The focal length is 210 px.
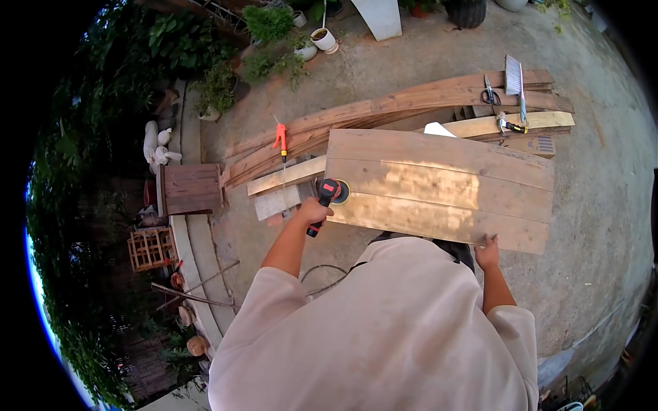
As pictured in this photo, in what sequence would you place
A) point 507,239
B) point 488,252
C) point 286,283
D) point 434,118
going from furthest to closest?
1. point 434,118
2. point 507,239
3. point 488,252
4. point 286,283

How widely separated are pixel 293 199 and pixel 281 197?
0.246 ft

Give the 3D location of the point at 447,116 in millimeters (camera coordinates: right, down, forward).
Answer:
(661, -661, 1168)

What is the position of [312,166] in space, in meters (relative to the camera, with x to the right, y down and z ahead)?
(-0.178, -0.251, 1.025)

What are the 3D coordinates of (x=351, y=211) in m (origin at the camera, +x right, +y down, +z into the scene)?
(0.012, -0.019, 0.792)

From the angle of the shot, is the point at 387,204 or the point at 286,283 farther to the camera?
the point at 387,204

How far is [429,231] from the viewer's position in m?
0.691

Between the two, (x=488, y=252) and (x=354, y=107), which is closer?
(x=488, y=252)

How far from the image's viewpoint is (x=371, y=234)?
150.1 centimetres

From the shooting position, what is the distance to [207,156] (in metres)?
2.335

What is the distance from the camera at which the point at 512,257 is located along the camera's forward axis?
1.051m

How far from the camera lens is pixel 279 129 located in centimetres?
90.0

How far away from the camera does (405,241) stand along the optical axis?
0.580m

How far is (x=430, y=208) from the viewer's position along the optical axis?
0.685 m

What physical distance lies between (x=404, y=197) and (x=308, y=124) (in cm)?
53.8

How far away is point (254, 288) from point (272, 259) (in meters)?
0.098

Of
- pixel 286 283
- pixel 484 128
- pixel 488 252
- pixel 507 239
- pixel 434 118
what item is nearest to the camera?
pixel 286 283

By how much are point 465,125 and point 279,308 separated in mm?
908

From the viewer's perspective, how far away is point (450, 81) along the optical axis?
25.98 inches

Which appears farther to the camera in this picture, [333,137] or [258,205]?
[258,205]

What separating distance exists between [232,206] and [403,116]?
6.453 feet

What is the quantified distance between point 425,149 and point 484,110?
424mm

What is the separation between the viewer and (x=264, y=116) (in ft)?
5.876
